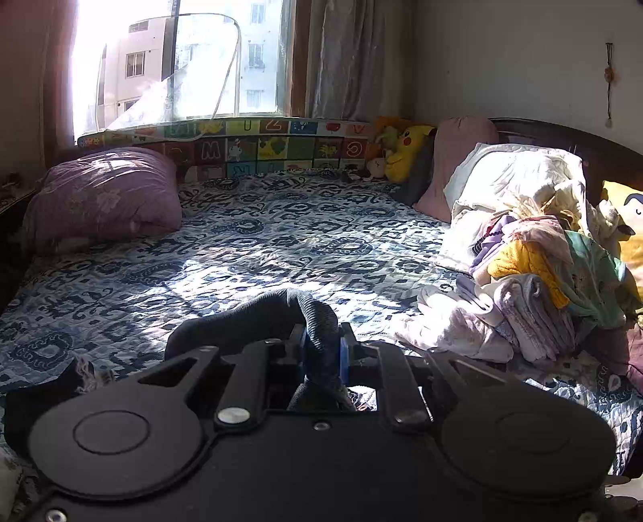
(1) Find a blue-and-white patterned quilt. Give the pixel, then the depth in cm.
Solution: (x=280, y=249), 96.4 centimetres
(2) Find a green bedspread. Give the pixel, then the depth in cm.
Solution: I don't see any green bedspread in this image.
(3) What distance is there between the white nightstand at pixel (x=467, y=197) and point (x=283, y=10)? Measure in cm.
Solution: I'd need a view that shows the white nightstand, and this one doesn't.
